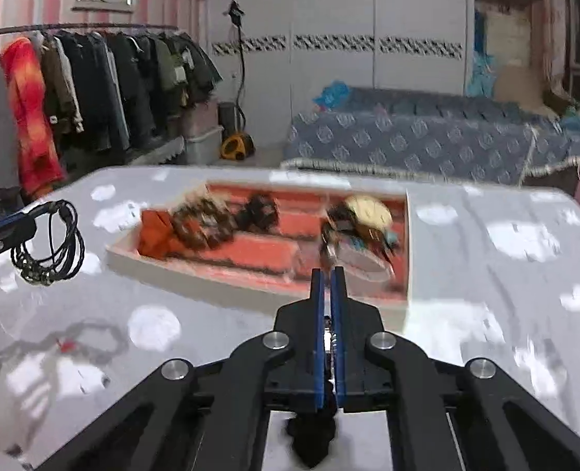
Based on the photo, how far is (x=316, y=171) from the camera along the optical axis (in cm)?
156.9

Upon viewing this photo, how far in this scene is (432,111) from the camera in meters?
2.434

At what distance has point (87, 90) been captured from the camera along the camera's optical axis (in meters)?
1.336

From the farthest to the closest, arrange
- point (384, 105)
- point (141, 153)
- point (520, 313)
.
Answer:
point (384, 105)
point (141, 153)
point (520, 313)

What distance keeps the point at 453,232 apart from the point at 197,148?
9.191ft

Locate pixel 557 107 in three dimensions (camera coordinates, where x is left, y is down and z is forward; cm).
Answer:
(-260.1, -118.3, 213.8)

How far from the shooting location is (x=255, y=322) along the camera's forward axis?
281 mm

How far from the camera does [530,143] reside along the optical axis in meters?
1.242

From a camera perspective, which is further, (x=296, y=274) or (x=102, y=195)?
(x=102, y=195)

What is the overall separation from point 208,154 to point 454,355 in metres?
3.100

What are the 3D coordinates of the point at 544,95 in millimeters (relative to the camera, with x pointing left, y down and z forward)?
(-2677, -1418, 2351)

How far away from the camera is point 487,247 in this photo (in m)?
0.337

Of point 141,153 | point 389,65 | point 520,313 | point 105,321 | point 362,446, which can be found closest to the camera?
point 362,446

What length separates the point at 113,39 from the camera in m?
1.477

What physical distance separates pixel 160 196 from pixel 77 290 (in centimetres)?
26.3

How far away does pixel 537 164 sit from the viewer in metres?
1.274

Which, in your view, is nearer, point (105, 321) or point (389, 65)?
point (105, 321)

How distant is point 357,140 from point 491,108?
6.404 ft

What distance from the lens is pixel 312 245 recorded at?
38.6 centimetres

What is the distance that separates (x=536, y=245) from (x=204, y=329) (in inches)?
15.74

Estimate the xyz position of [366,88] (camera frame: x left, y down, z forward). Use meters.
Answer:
(-0.784, -1.535, 3.039)

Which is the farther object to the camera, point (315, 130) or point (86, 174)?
point (86, 174)

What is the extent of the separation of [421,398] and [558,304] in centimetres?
30.0
